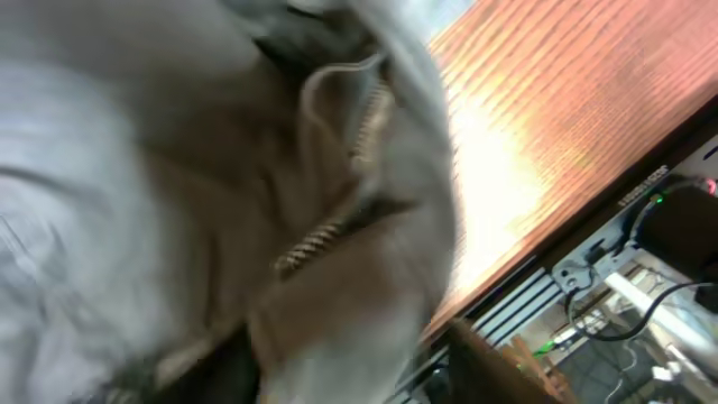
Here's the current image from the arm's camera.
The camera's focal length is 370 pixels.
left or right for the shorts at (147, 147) Left
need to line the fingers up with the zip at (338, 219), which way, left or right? Left
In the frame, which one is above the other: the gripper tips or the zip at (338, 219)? The zip at (338, 219)
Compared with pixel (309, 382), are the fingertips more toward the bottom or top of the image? Top
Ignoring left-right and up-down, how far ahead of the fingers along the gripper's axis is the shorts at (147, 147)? 0.117 m
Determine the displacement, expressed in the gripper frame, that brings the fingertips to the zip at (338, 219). 0.014 m to the left, 0.039 m down, 0.133 m forward
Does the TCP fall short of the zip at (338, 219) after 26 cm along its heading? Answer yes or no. No
